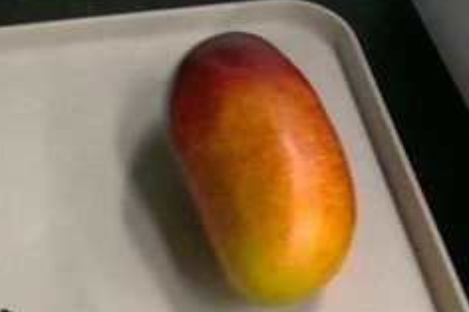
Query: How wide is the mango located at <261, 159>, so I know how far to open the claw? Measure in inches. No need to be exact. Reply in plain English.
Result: 2 inches wide.
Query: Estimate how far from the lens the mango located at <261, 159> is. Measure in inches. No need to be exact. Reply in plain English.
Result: Depth: 11 inches.
